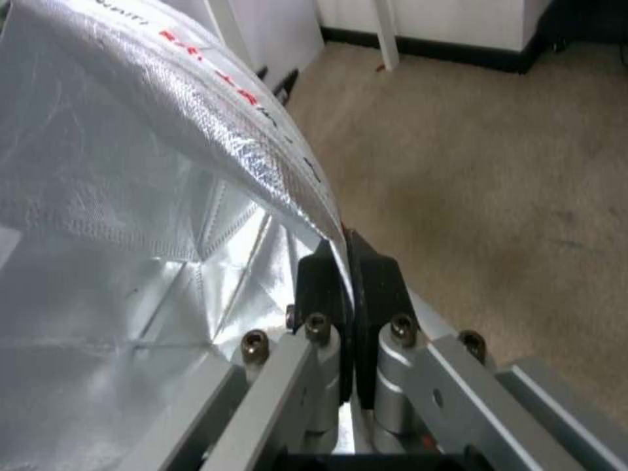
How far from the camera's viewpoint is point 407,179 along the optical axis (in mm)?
893

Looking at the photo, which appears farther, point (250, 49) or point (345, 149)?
point (250, 49)

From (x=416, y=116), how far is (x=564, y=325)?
0.61m

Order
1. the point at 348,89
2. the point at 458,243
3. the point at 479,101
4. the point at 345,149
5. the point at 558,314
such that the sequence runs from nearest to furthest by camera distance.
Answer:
the point at 558,314
the point at 458,243
the point at 479,101
the point at 345,149
the point at 348,89

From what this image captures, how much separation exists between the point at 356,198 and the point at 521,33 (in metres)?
0.56

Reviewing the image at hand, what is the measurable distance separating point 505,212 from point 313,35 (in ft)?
3.56

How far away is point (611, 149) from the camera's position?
69.3 centimetres

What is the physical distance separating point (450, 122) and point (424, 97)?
0.14 metres

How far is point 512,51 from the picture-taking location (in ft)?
2.95

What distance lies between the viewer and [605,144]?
70.3 centimetres

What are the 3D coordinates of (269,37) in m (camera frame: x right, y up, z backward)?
(-0.194, 0.631, -1.330)

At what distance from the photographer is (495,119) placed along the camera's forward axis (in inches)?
34.12

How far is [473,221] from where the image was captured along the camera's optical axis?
74.1 centimetres

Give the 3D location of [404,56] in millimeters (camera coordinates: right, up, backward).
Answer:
(337, 513, -1196)

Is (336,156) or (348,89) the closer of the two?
(336,156)

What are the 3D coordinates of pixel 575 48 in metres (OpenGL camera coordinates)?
(0.721, 0.395, -0.872)

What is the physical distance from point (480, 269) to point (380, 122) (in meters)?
0.54

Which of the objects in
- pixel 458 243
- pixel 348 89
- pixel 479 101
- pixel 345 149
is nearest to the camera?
pixel 458 243

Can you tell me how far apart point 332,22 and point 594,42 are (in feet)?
3.13

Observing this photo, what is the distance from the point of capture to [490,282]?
2.139ft

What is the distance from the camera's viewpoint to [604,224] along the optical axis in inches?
24.50

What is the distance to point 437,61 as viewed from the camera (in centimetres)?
109.1
